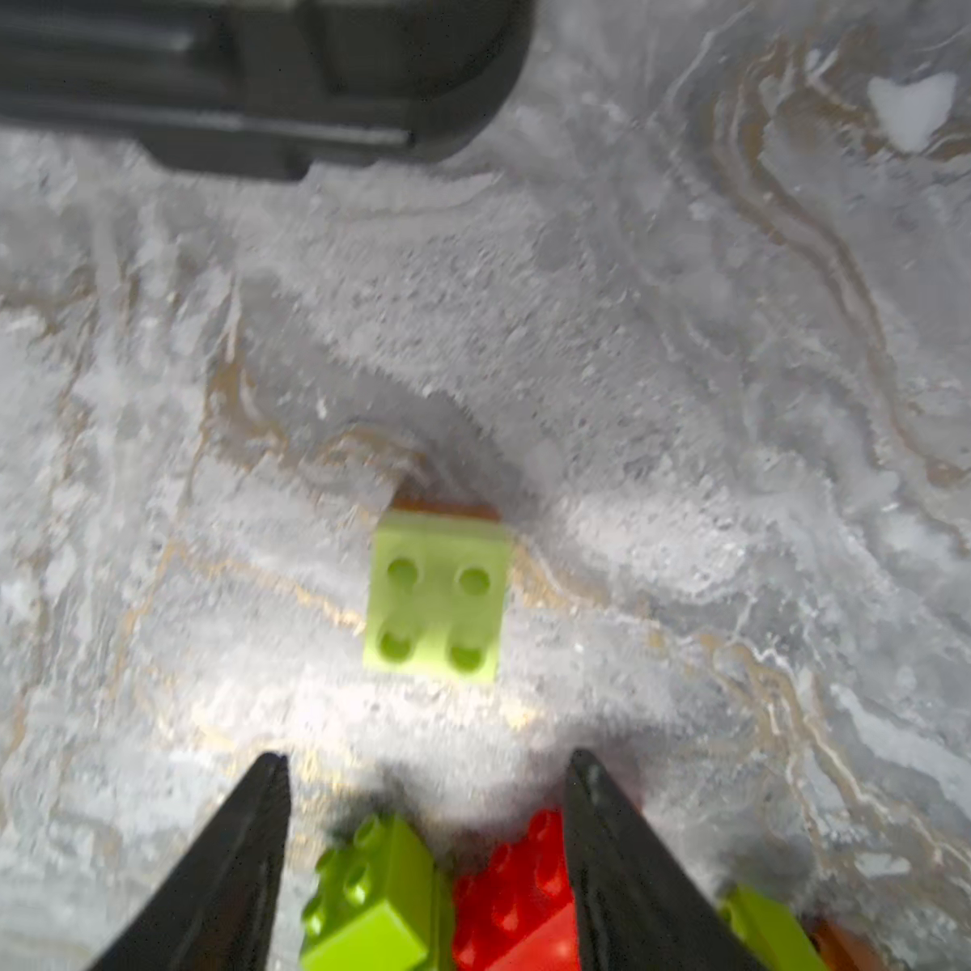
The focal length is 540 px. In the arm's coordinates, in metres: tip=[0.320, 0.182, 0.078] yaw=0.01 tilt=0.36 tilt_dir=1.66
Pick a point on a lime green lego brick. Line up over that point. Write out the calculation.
Lime green lego brick: pixel (438, 557)
Where the gripper would land: (440, 628)
Error right in the image ≈ 0.000 m
Error up in the image ≈ 0.031 m
Image right, in the arm's axes = (cos(yaw), sin(yaw)) = (cos(0.01), sin(0.01)) = (1.000, 0.010)
Image up, in the arm's axes = (-sin(yaw), cos(yaw)) = (-0.010, 1.000)
Move = error right × image right + error up × image up = 0.000 × (1.000, 0.010) + 0.031 × (-0.010, 1.000) = (0.000, 0.031) m
Goal = tip + move = (0.320, 0.182) + (0.000, 0.031) = (0.320, 0.213) m
Length of the move = √(0.000² + 0.031²) = 0.031 m
Lined up before the move (within 0.02 m)? 0.031 ≥ 0.02, so no
